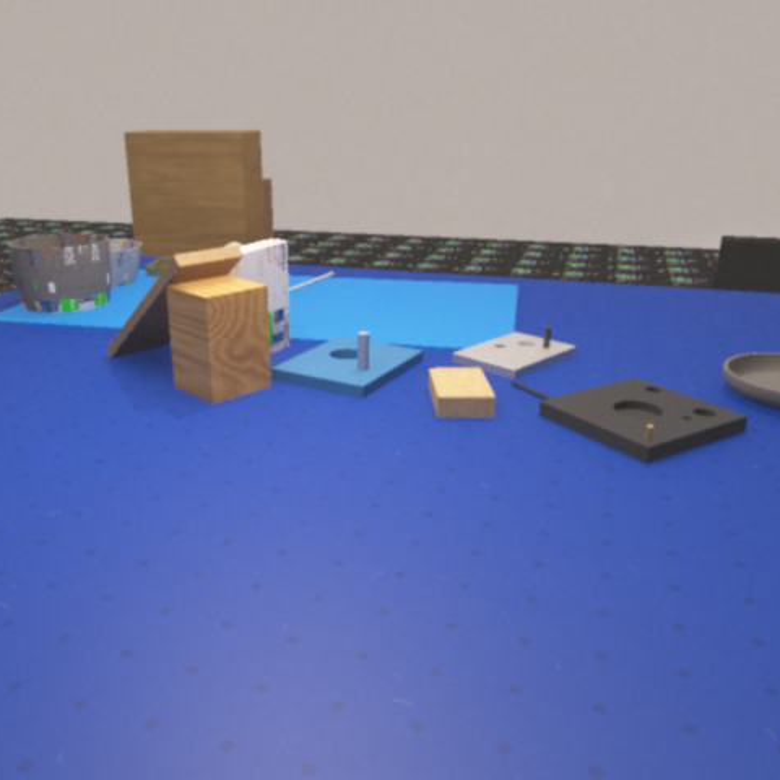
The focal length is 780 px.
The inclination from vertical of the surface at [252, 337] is 0°.
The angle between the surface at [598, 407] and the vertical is 90°.
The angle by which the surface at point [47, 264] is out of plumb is 1°.
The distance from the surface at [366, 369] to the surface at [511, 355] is 5.9 in.
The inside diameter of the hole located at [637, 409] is 1.5 in.
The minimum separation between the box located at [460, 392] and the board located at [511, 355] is 1.6 in.
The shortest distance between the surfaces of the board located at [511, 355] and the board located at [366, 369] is 1.1 in.
